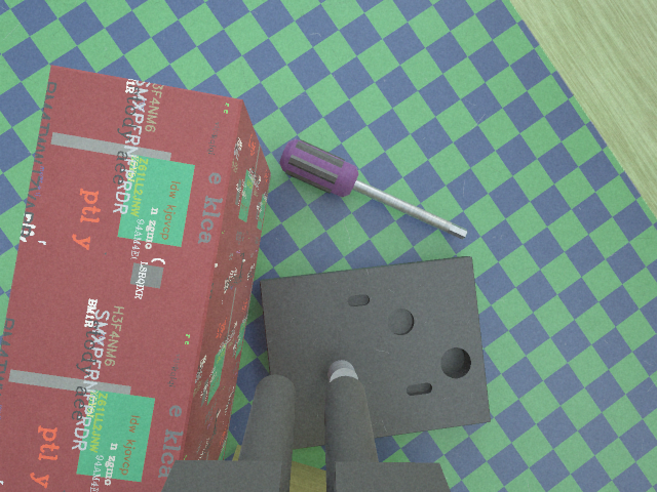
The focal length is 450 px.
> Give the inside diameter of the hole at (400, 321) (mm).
15
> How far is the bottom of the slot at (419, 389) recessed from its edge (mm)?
4
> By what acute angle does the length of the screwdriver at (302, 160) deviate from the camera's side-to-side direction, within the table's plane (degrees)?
24
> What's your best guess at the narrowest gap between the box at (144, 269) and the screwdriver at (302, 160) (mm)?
6
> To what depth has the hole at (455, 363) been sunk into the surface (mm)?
10
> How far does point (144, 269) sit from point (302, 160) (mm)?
126
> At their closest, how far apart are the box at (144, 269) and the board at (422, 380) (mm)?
4
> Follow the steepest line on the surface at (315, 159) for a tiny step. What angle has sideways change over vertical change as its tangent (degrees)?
83
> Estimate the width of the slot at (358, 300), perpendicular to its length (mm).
6
